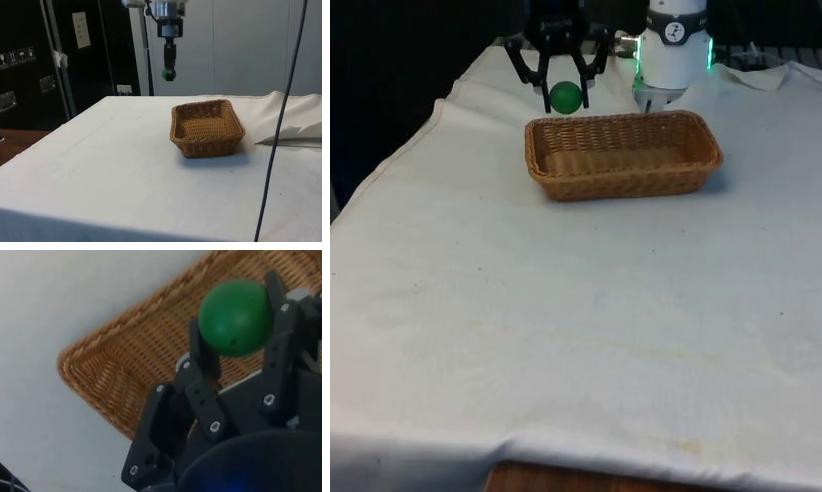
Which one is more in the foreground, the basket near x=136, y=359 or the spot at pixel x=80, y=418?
basket near x=136, y=359
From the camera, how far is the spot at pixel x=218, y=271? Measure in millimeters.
393
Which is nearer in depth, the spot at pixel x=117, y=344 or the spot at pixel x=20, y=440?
spot at pixel x=117, y=344
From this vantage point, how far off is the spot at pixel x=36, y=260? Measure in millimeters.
441
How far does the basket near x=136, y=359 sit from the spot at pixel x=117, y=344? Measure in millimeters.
28
